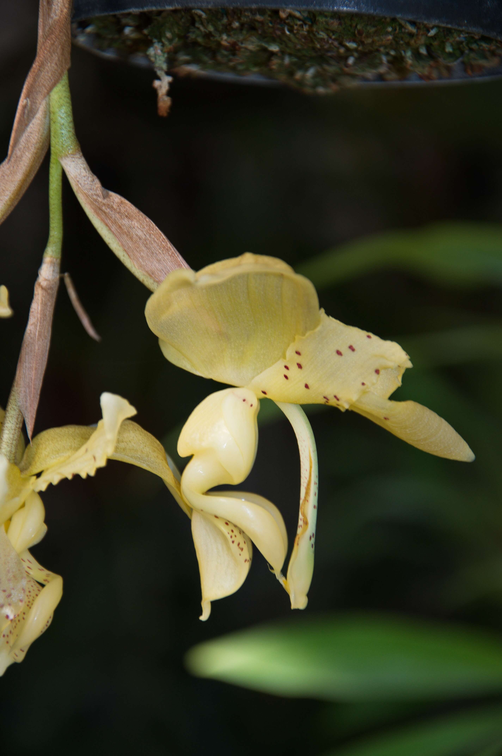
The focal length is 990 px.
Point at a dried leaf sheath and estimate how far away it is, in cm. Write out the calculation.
Location: (36, 340)
Endpoints: (29, 435), (50, 257)
Apparent span = sqrt((50 - 29)**2 + (435 - 257)**2) = 179 px
Real span ~ 4.6 cm
Depth = focal length * real span / apparent span = 990 * 4.6 / 179 = 25.4 cm
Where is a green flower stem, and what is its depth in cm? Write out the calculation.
Location: (57, 151)
Endpoints: (53, 255), (66, 72)
Apparent span = sqrt((66 - 53)**2 + (255 - 72)**2) = 183 px
Real span ~ 4.7 cm
Depth = focal length * real span / apparent span = 990 * 4.7 / 183 = 25.4 cm
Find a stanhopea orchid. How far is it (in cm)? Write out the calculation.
Location: (287, 370)
Endpoints: (269, 258), (293, 606)
Apparent span = sqrt((293 - 269)**2 + (606 - 258)**2) = 349 px
Real span ~ 8.9 cm
Depth = focal length * real span / apparent span = 990 * 8.9 / 349 = 25.2 cm
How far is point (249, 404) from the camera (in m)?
0.26
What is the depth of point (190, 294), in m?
0.24
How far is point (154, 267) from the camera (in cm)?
25.2
